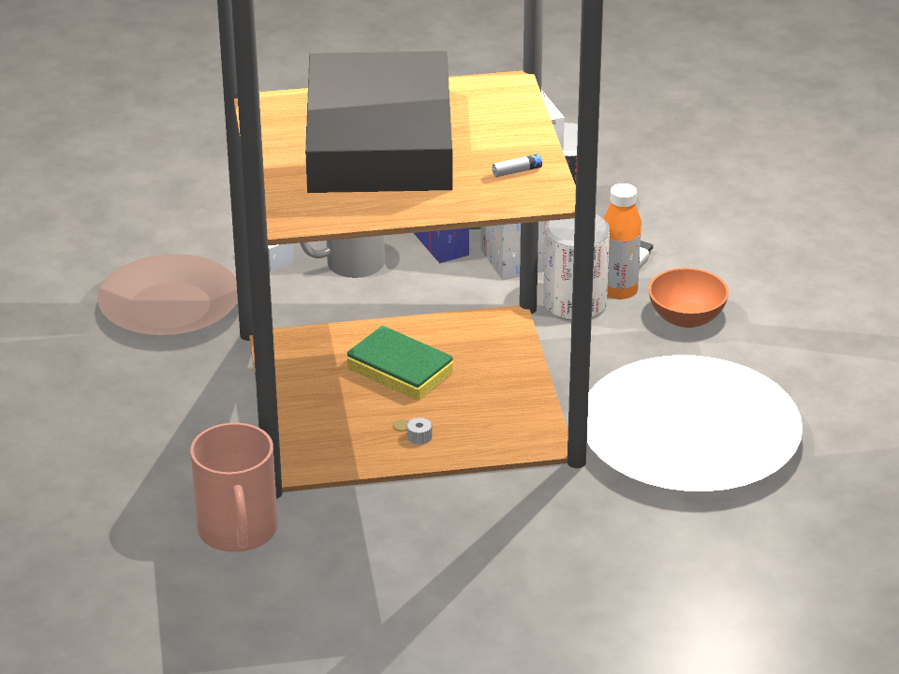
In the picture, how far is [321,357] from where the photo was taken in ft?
8.879

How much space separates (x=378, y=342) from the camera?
2.687m

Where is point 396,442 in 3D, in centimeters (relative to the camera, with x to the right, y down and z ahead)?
(-5.7, 11.3, 258.0)

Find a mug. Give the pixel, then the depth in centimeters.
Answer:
(234, 487), 239.2 centimeters

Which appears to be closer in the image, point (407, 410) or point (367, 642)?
point (367, 642)

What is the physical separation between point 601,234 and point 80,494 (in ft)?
2.163

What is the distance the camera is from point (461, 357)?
8.875 ft

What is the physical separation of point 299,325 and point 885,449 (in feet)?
2.244

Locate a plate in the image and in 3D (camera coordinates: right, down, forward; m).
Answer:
(692, 423), at (0.265, 0.094, 2.609)

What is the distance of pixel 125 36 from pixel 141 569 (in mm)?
1124

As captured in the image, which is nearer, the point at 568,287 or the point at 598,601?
the point at 598,601

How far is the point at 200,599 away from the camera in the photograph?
2388mm

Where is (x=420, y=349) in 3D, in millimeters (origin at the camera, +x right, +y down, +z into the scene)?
(-32, 14, 2676)

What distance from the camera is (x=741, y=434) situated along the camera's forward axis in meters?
2.593

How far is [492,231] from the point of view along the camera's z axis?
283.8 centimetres

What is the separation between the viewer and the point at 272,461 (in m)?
2.419

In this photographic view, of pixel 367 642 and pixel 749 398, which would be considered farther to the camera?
pixel 749 398

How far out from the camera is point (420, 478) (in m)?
2.540

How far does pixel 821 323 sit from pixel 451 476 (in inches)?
20.04
